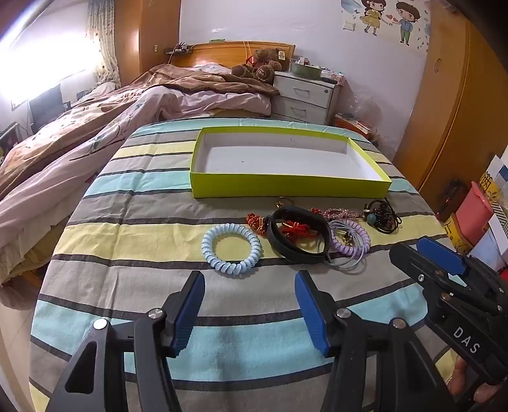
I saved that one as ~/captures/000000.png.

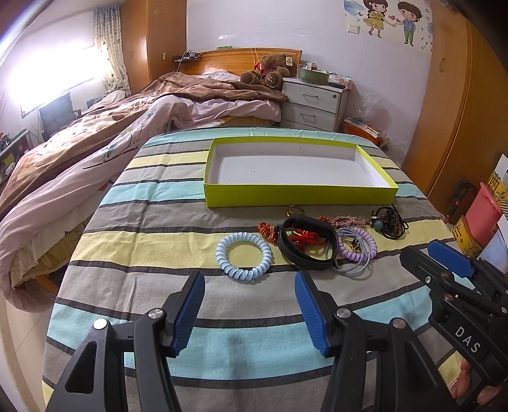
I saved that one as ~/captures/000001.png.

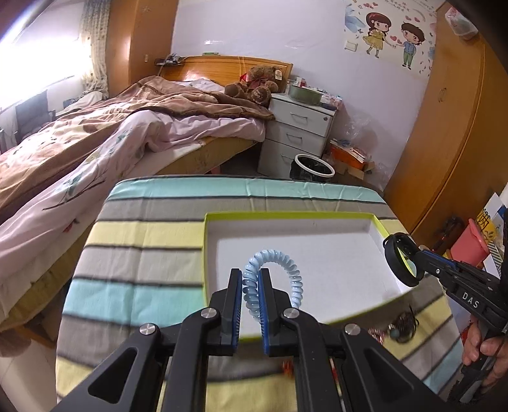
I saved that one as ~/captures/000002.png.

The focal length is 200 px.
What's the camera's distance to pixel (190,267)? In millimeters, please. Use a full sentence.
The estimated depth of pixel (190,267) from the camera is 213 millimeters.
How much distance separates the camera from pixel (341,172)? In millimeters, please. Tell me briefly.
The camera sees pixel (341,172) at a depth of 1352 millimeters.
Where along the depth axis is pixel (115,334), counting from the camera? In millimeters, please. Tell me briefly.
In camera coordinates, pixel (115,334) has a depth of 127 millimeters.
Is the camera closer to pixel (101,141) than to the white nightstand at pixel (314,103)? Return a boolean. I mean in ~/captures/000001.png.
true
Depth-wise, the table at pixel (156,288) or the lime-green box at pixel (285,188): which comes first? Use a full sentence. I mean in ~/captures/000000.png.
Looking at the table at pixel (156,288) and the lime-green box at pixel (285,188), what sits nearer the lens is the table.
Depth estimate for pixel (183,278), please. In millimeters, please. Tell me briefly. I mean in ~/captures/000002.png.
Pixel (183,278) sits 201 millimeters from the camera.
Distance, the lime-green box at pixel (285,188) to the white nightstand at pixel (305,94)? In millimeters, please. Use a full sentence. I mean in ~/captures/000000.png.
From the lime-green box at pixel (285,188) to the white nightstand at pixel (305,94) it is 1144 millimeters.
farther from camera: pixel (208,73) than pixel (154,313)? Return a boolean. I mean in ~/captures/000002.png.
true
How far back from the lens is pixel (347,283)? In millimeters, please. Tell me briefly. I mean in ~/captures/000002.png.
Looking through the camera, pixel (347,283) is about 224 millimeters away.
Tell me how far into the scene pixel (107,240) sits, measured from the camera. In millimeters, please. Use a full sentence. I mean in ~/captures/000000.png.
The distance from the camera to pixel (107,240) comes out to 165 millimeters.
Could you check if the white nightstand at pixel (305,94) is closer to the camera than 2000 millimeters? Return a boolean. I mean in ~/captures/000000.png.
true
